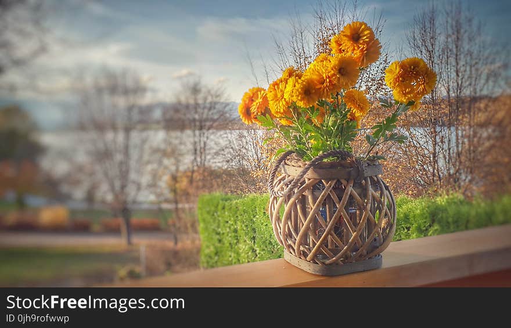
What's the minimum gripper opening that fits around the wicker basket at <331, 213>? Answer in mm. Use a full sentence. The span of the wicker basket at <331, 213> from edge to edge is 214 millimetres.
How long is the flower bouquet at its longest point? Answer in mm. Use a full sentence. The real-world length of the flower bouquet comes to approximately 428 millimetres.
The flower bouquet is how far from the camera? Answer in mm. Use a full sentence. The image puts the flower bouquet at a depth of 975 millimetres.
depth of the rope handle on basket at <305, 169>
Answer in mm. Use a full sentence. The rope handle on basket at <305, 169> has a depth from the camera of 978 millimetres.
